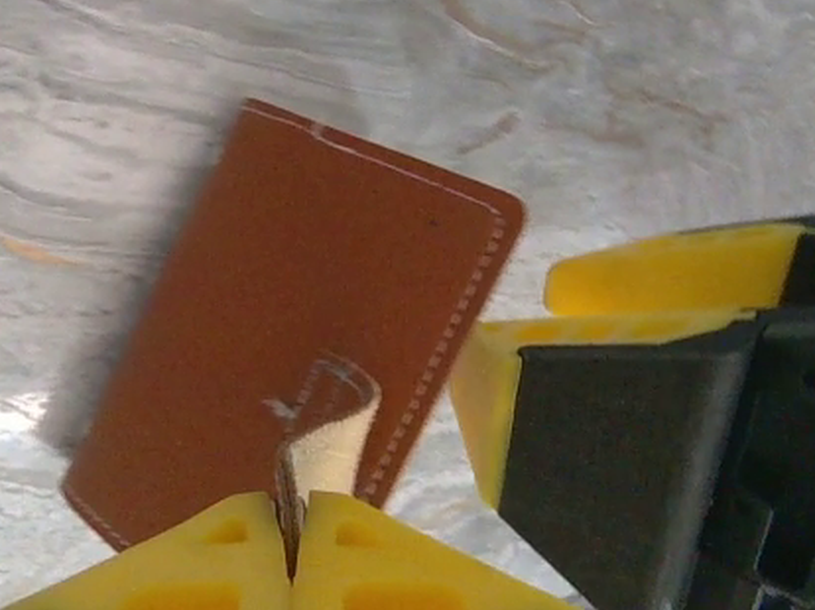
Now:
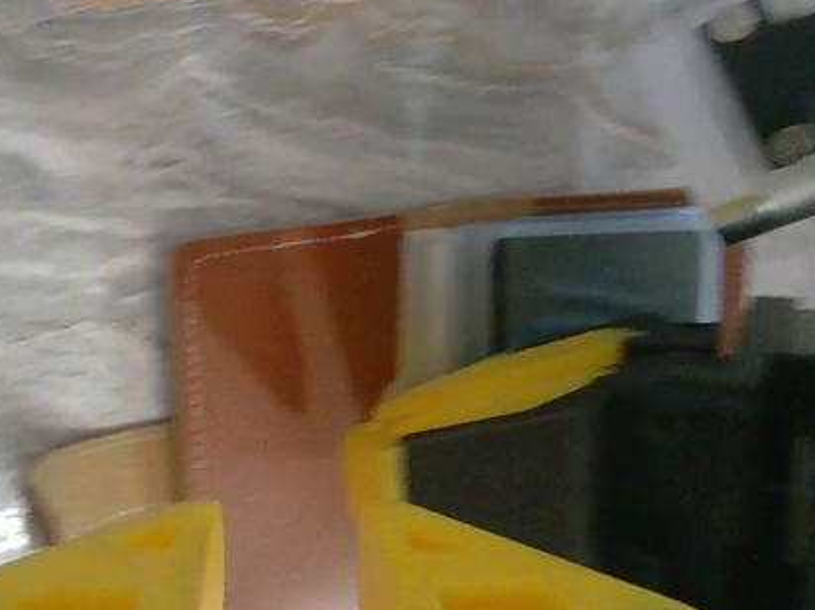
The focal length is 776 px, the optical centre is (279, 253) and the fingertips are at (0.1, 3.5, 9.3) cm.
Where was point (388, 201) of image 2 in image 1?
[232, 106]
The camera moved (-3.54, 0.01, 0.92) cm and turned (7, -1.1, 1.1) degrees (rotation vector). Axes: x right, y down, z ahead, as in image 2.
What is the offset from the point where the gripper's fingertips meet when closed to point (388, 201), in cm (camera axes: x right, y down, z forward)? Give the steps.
Same point in image 1: (232, 106)
Lens distortion: small
Corrected for the turn = (232, 106) rotated by (-7, 1.1, -1.1) degrees = (246, 203)
Parallax in x = 246 - 388 = -142 px
Pixels from centre = 246 - 279 = -33 px
Depth = (focal length * move right - pixels from centre * move ahead) / parallax = (776 * (-3.54) - (-33) * 0.92) / (-142) = (-2747.04 - (-30.36)) / (-142) = -2716.68 / (-142) = 19.1 cm
Right of the camera = (x - centre x) * depth / focal length = (388 - 279) * 19.1 / 776 = 2.7 cm
Down from the camera = (y - centre y) * depth / focal length = (201 - 253) * 19.1 / 776 = -1.3 cm
Offset = (right, down, depth) - fingertips = (2.7, -1.3, 19.1) - (0.1, 3.5, 9.3) = (2.6, -4.8, 9.8) cm
Between the fingers? no
